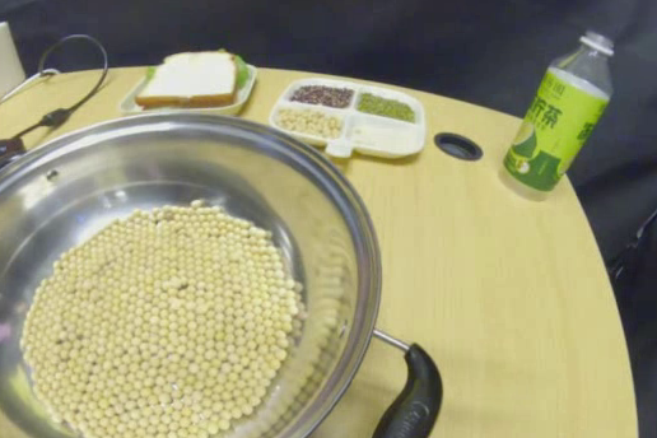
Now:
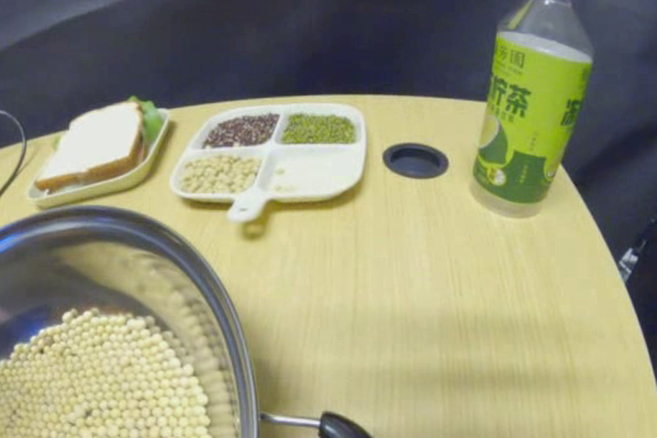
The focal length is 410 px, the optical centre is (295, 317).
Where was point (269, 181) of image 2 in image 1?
[351, 136]
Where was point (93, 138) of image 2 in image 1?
[191, 73]
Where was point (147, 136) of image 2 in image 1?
[240, 82]
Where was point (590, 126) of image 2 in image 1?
[595, 151]
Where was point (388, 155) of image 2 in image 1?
[438, 139]
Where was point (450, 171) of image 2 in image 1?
[483, 159]
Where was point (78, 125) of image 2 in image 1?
[172, 61]
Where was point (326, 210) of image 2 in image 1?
[392, 166]
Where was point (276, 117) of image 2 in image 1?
[351, 92]
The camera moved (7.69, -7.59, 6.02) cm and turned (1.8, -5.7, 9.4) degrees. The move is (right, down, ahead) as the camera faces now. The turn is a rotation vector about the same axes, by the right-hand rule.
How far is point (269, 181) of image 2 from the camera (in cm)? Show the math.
Match in image 1: (351, 136)
Lens distortion: too large to triangulate
Depth by eye ≈ 29.5 cm
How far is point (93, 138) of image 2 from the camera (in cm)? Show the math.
Match in image 1: (191, 73)
Lens distortion: too large to triangulate
Depth by eye ≈ 34.2 cm
